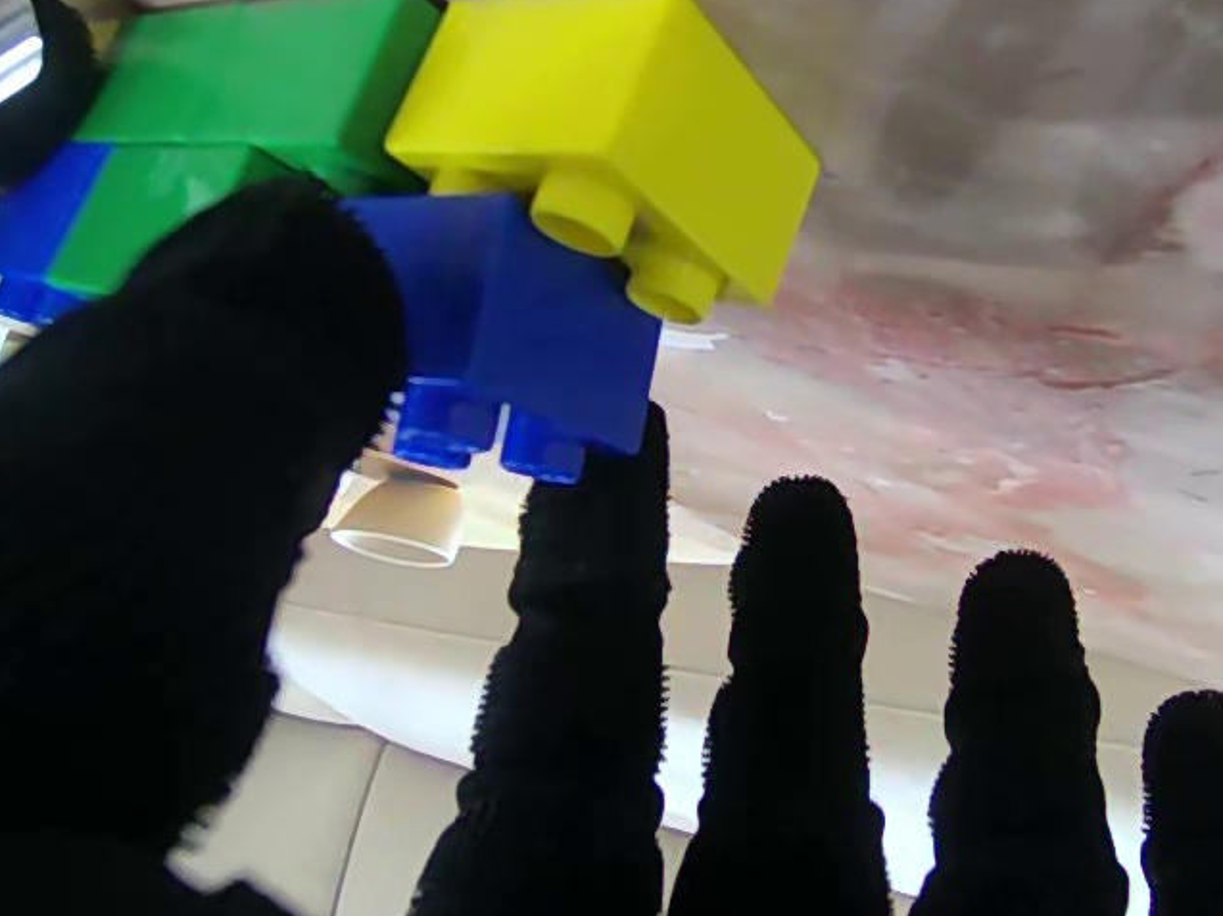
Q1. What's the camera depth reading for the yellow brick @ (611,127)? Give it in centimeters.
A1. 9.7 cm

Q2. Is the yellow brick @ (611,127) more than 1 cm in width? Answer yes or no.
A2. yes

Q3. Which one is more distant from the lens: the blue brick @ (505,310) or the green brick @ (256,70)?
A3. the green brick

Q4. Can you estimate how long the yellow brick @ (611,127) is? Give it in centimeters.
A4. 4.6 cm

